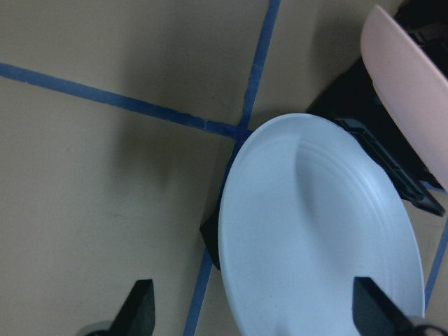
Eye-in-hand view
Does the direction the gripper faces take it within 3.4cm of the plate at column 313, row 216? no
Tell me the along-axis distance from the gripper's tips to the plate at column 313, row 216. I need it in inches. 4.2in
